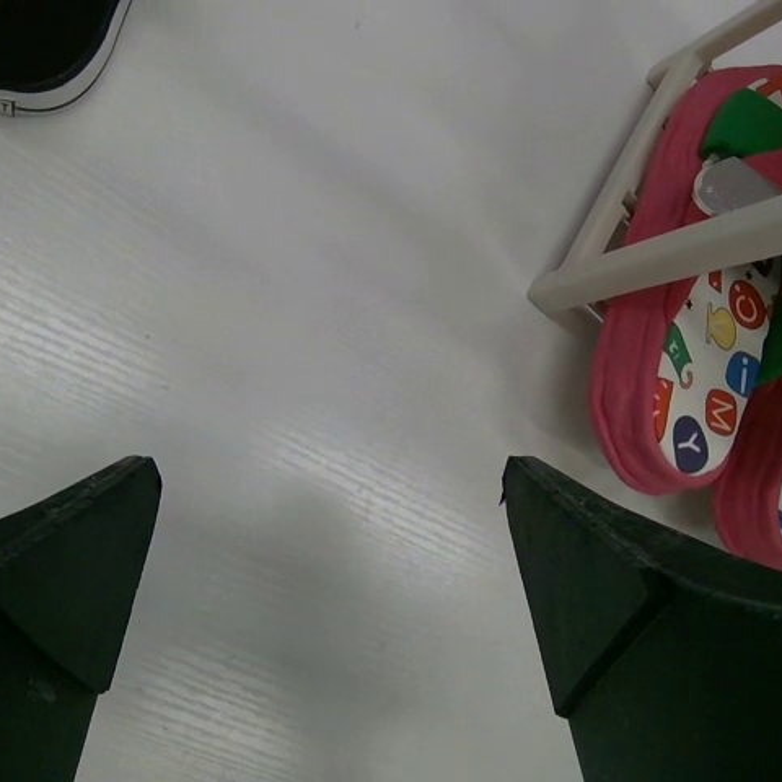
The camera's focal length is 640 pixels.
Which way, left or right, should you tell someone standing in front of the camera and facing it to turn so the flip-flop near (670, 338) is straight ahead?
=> left
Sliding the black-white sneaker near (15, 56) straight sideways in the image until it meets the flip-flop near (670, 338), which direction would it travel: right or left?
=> right
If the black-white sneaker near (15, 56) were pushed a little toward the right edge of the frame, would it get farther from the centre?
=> no
